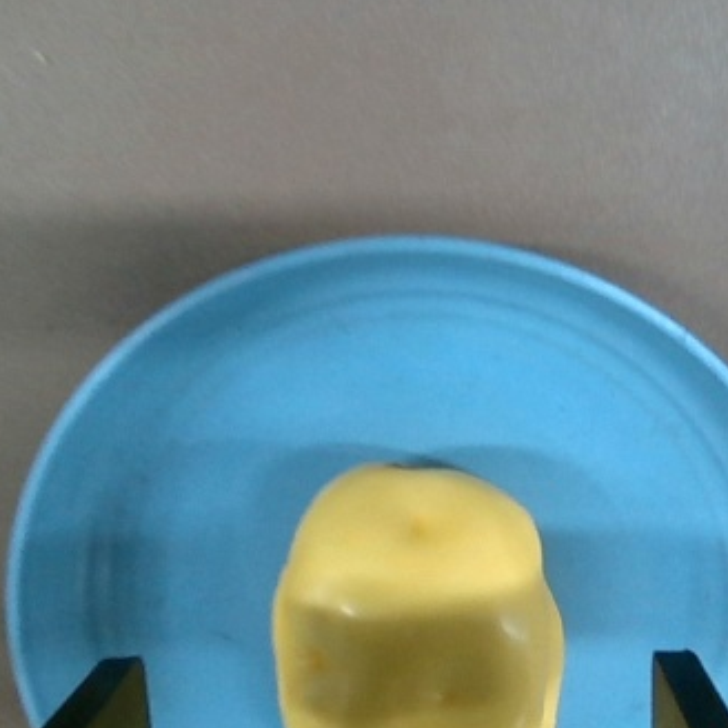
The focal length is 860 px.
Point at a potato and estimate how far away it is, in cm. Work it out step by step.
Pixel: (418, 695)
Edges: (276, 675), (562, 675)
Size in the image = 562 − 276 = 286 px
Real size ≈ 6.1 cm
Depth = focal length × real size ÷ size in the image = 860 × 6.1 ÷ 286 = 18.3 cm
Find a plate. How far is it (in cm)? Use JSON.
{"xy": [456, 340], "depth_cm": 20.1}
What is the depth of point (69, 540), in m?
0.212
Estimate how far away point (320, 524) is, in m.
0.187
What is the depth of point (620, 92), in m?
0.195
